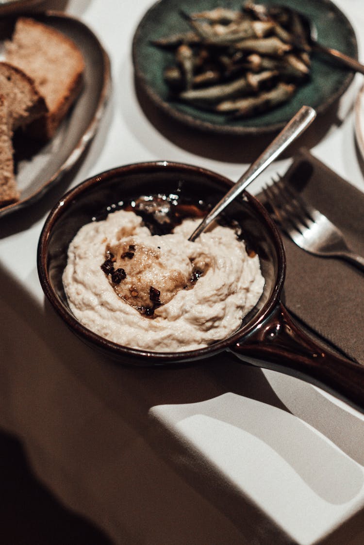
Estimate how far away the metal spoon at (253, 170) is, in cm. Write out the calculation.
Opposite edges: (311, 107), (193, 241)
Actual size across the line of sight ≈ 10.0 cm
Size in pixels = √((311 − 193)² + (241 − 107)²) = 179 px
Focal length ≈ 890 px
Depth = focal length × actual size ÷ size in pixels = 890 × 10.0 ÷ 179 = 49.7 cm
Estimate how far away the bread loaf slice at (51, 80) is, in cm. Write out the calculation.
Opposite edges: (20, 17), (69, 110)
Actual size across the line of sight ≈ 6.8 cm
Size in pixels = √((69 − 20)² + (110 − 17)²) = 105 px
Depth = focal length × actual size ÷ size in pixels = 890 × 6.8 ÷ 105 = 57.6 cm
